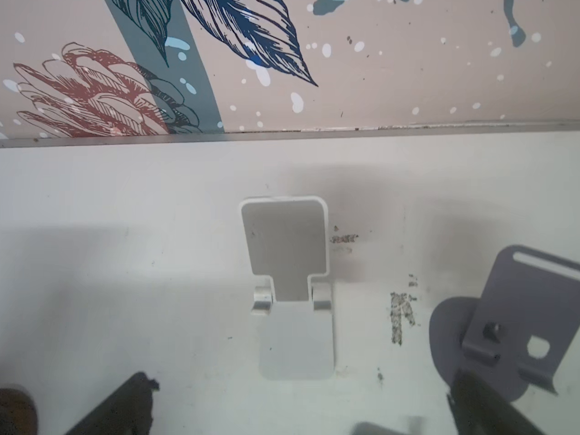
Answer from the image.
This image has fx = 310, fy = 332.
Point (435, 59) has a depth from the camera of 35.8cm.
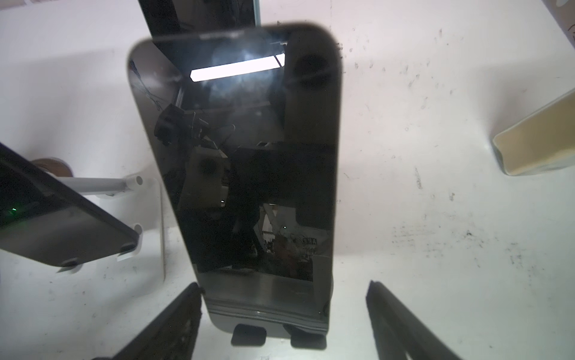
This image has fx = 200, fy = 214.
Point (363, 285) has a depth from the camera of 18.0cm.
